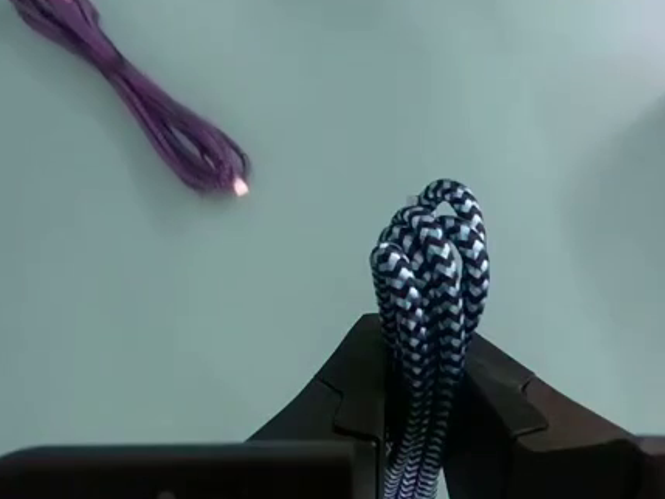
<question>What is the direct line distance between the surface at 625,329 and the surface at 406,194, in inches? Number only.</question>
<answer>5.1</answer>
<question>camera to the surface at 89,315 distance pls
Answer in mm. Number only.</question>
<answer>236</answer>
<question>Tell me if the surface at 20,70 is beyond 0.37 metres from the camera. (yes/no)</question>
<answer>No.</answer>
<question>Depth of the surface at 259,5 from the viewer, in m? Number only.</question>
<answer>0.281</answer>
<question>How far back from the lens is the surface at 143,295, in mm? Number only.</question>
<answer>239</answer>
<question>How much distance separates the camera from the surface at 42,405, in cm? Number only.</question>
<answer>22.6</answer>
